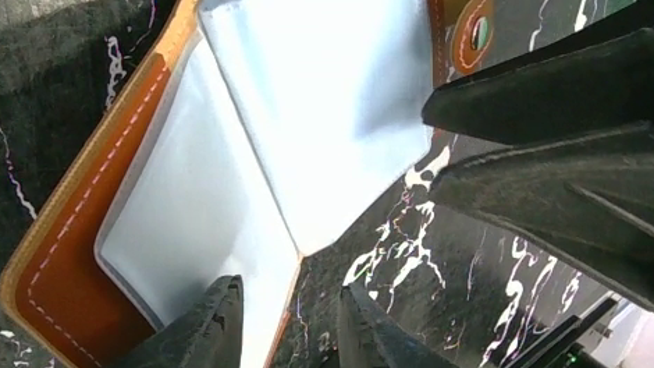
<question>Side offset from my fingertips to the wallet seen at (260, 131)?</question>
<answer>7mm to the left.</answer>
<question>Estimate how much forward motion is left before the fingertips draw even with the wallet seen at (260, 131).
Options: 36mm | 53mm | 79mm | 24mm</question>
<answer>36mm</answer>
